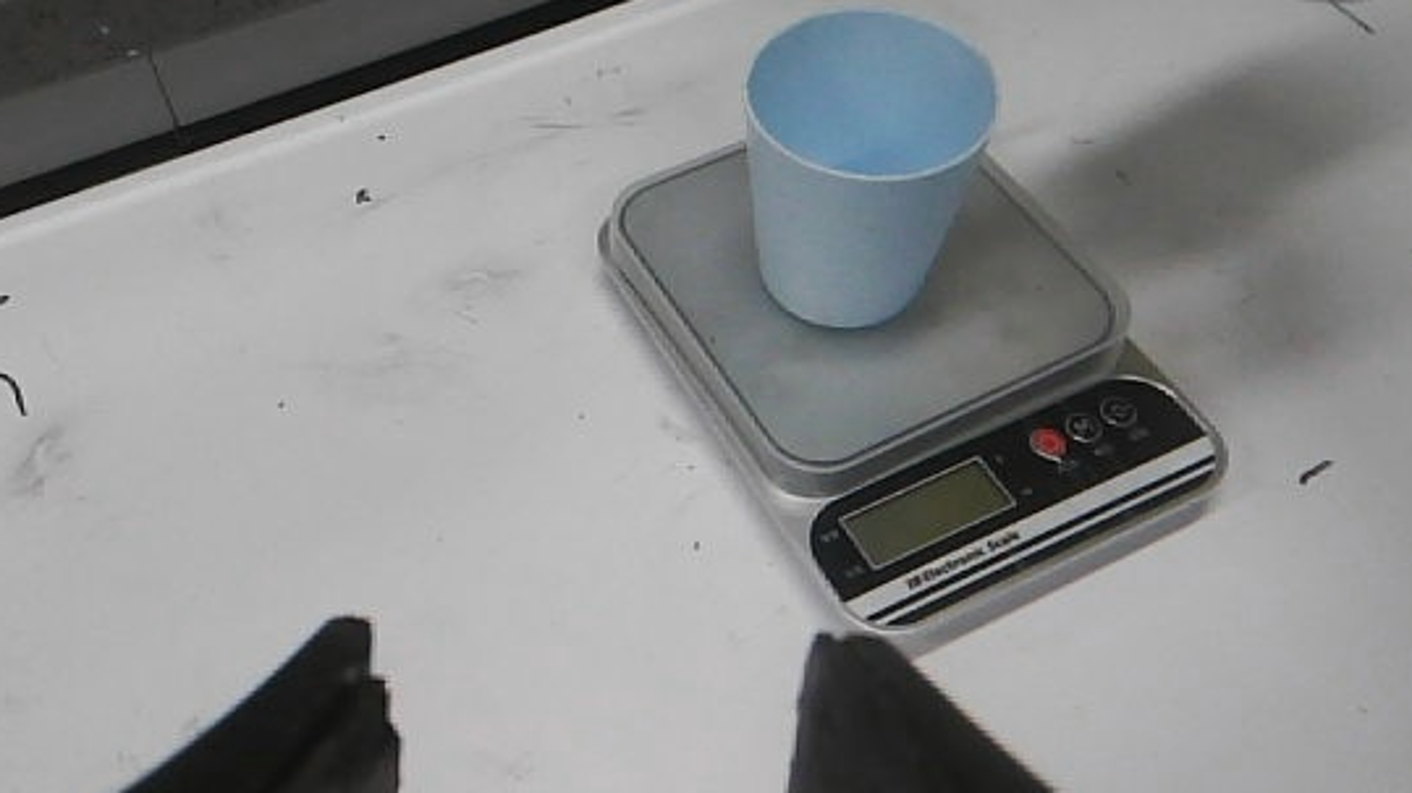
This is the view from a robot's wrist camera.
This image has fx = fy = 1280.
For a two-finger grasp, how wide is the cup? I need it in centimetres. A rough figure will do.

6

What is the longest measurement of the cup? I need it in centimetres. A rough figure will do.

10

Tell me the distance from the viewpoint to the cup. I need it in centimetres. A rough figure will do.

42

